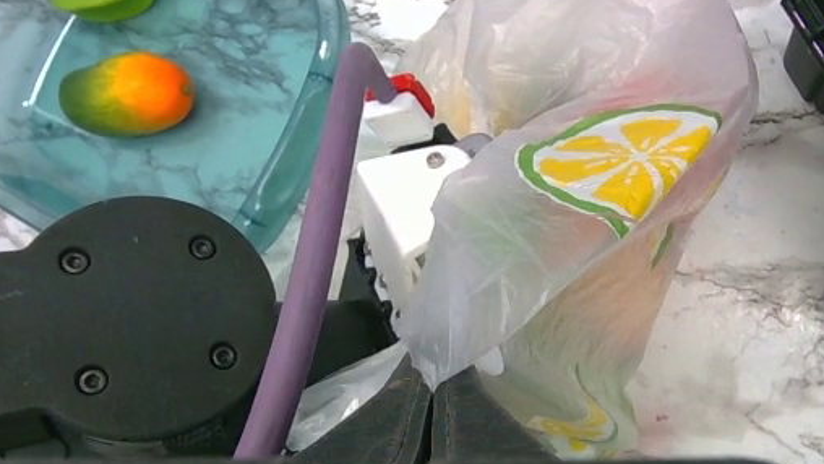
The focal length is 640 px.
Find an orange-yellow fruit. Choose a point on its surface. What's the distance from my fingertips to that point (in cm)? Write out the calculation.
Where the fingertips would meet: at (440, 354), depth ≈ 14.9 cm
Orange-yellow fruit: at (135, 94), depth ≈ 47.7 cm
Ahead = object depth − fingertip depth = 47.7 − 14.9 = 32.8 cm
Right of the fingertips ≈ -24.4 cm
Down from the fingertips ≈ -15.2 cm
Straight-line distance = √(ahead² + right² + down²) = √(32.8² + (-24.4)² + (-15.2)²) = 43.6 cm
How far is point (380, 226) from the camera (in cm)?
20.5
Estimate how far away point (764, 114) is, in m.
0.410
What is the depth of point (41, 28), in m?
0.587
